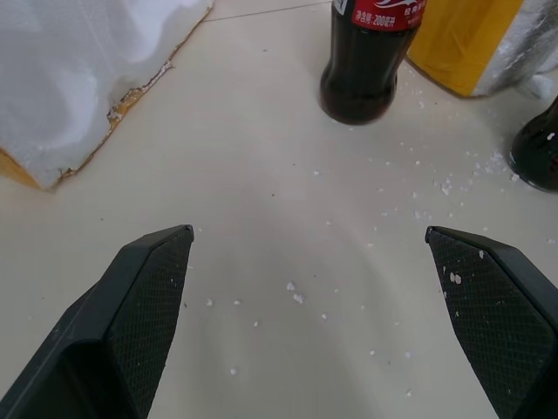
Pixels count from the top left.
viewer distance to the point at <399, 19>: 187 mm.
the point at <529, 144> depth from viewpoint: 223 mm.
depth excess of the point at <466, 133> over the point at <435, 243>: 158 mm.
